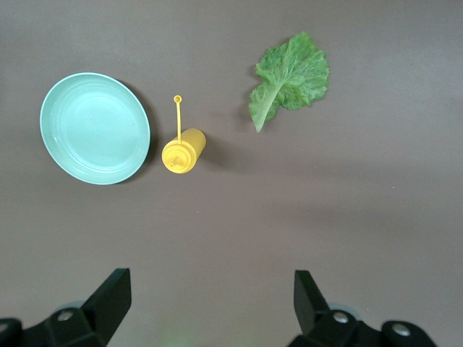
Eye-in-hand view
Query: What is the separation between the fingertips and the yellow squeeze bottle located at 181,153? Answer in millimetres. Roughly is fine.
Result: 234
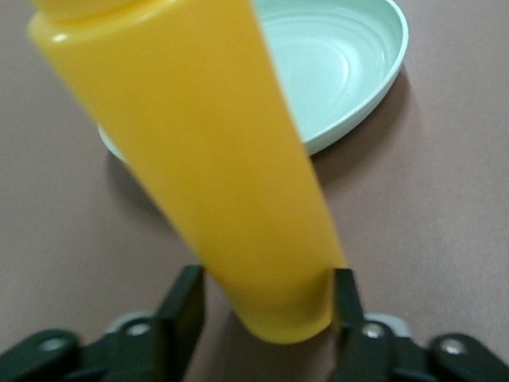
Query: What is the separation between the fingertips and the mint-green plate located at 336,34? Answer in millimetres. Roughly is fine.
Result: 197
